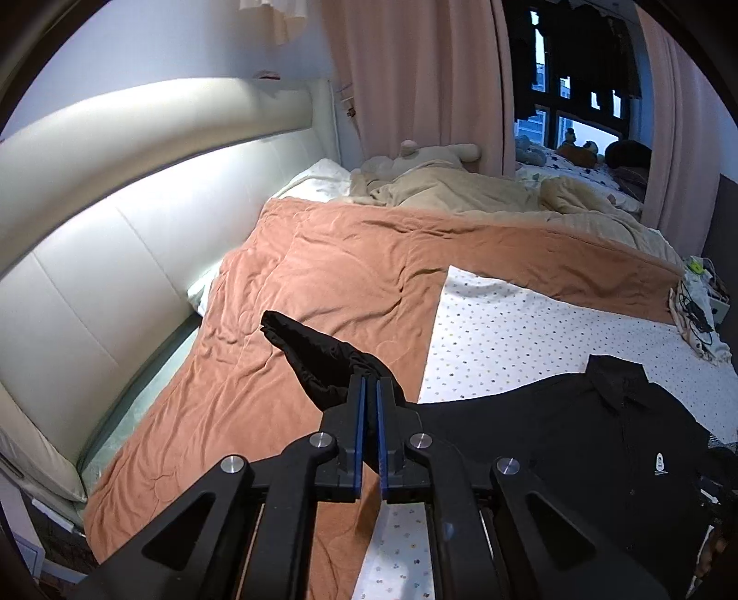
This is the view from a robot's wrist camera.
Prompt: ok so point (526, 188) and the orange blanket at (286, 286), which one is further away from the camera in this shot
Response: Point (526, 188).

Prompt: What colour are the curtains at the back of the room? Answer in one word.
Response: Pink

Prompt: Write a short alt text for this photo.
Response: A gripper holds the sleeve of a dark shirt laid out on a bed.

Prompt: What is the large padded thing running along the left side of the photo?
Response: A bed headboard

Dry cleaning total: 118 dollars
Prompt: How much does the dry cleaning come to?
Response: 118 dollars

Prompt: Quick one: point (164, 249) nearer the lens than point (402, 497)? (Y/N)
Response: N.

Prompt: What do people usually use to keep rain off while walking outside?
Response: An umbrella

